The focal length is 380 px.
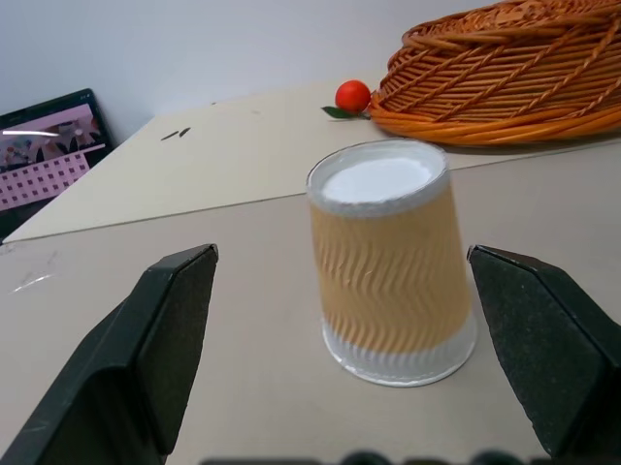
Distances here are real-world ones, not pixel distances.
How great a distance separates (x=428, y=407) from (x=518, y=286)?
88 millimetres

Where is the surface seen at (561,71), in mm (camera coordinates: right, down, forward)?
(176, -115, 265)

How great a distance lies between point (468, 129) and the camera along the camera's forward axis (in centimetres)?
28.7

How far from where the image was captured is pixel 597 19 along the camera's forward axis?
26.2 centimetres

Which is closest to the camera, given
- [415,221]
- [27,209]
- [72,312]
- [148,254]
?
[415,221]

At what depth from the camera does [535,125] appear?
269mm

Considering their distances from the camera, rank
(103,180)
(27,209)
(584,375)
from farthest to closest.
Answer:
(27,209) > (103,180) > (584,375)

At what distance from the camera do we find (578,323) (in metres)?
0.06

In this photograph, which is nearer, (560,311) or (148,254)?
(560,311)

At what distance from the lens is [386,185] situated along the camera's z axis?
5.21 inches

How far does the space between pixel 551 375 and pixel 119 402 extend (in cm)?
7.6

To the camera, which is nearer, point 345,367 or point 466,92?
point 345,367

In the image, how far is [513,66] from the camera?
27.6cm

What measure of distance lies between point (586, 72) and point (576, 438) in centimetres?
28.7

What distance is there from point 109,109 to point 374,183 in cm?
71.9

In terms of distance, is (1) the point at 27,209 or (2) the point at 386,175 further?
(1) the point at 27,209

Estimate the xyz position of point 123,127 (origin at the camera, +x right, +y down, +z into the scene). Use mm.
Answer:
(-350, -202, 712)

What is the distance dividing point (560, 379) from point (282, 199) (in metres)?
0.26

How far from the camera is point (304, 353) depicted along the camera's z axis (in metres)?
0.18

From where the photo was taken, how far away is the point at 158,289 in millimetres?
72

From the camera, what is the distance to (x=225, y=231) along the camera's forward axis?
0.29 m

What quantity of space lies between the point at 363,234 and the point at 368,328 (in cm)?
4.1

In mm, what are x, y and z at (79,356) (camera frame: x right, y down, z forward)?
(-37, 20, 61)
